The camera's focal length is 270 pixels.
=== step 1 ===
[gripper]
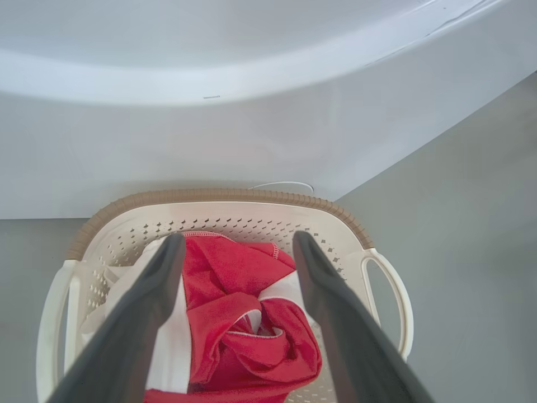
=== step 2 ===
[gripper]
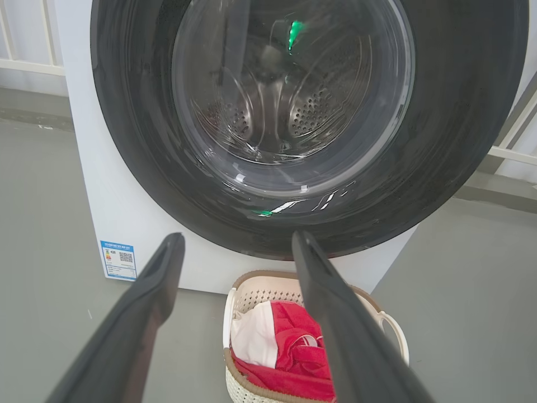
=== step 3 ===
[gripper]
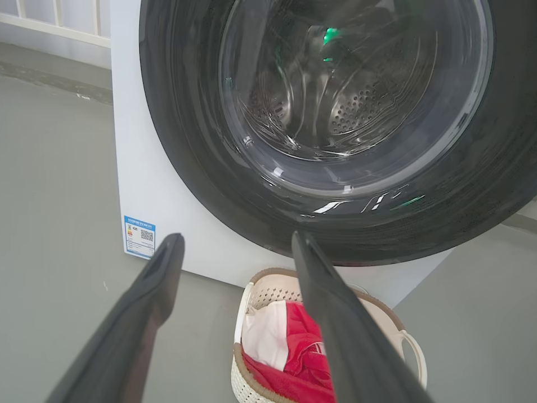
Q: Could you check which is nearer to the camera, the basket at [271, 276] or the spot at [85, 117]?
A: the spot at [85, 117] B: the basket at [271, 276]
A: B
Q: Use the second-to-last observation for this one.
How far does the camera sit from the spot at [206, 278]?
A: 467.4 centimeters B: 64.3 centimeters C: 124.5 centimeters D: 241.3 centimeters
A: B
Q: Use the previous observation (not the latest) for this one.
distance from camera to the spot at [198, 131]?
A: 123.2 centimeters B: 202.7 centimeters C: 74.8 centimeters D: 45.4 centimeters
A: D
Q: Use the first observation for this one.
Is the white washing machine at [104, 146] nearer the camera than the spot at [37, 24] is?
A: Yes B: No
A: B
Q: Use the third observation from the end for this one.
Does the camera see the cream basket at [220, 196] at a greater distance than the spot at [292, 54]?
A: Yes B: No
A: A
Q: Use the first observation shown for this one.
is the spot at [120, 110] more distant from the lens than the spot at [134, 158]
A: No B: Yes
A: A
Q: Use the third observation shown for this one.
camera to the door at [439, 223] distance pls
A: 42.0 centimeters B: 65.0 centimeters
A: A
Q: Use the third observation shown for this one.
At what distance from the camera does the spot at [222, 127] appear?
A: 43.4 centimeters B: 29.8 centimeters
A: A
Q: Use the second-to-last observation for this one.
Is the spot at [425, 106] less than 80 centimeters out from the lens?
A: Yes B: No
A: A
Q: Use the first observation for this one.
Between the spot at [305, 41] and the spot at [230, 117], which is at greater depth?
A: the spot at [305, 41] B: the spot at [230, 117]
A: B
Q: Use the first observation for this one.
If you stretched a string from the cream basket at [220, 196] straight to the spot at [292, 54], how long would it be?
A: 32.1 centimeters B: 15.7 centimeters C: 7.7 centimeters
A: B
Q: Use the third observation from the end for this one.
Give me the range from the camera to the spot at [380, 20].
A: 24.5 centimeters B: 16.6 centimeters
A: B
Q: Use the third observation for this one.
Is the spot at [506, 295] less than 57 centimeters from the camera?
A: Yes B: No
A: B
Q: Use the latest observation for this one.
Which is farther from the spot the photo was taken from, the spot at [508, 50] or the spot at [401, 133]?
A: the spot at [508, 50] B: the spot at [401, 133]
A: B
